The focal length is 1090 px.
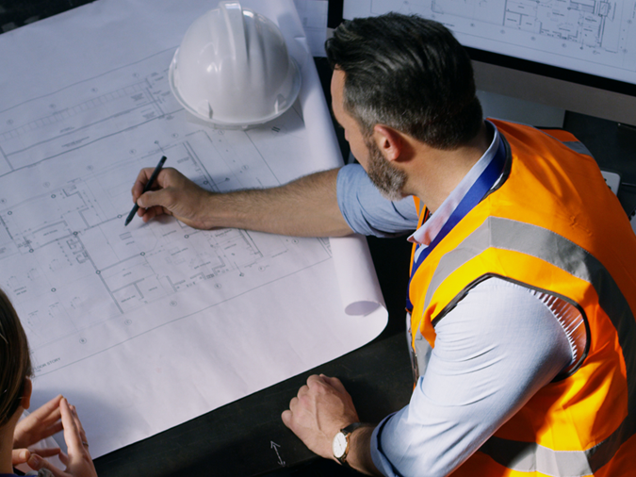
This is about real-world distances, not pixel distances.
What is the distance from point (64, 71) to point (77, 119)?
133 millimetres

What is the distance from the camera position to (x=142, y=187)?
2.05 metres

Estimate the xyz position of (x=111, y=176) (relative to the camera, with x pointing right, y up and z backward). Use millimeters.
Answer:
(-401, 121, -2111)

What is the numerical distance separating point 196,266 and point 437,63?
0.65 m

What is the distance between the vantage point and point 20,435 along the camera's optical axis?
170 cm

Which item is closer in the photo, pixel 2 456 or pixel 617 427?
pixel 2 456

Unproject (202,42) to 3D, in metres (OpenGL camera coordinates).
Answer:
(-0.23, 0.38, -2.15)

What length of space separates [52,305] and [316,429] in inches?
20.8

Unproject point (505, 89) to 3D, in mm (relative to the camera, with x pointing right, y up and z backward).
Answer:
(349, 281, -2170)

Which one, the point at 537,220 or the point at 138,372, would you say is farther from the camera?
the point at 138,372

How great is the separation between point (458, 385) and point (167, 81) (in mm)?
1023

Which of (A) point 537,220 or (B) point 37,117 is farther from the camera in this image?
(B) point 37,117

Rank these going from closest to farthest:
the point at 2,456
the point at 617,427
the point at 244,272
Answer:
the point at 2,456
the point at 617,427
the point at 244,272

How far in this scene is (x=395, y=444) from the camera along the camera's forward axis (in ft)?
5.40

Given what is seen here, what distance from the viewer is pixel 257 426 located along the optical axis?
1831mm

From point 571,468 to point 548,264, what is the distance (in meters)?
0.34

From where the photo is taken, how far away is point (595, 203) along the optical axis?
1628 mm

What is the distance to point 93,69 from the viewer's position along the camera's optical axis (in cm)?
226

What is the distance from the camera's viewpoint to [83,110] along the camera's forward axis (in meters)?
2.20

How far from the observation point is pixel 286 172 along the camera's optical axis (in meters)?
2.15

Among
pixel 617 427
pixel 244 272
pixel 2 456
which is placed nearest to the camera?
pixel 2 456

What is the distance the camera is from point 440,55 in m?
1.57

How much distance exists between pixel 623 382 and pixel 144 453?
745mm
